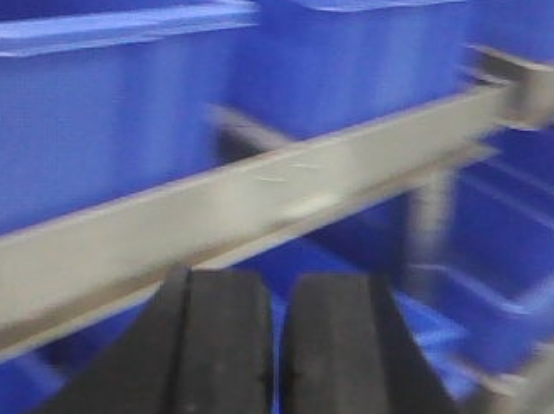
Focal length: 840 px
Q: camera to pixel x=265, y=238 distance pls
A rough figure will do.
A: 806 mm
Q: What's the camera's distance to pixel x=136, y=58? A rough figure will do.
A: 625 mm
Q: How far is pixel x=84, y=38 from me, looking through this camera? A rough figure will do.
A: 571 mm
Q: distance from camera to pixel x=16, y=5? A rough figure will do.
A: 882 mm
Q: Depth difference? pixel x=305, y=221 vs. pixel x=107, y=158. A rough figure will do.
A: 194 mm
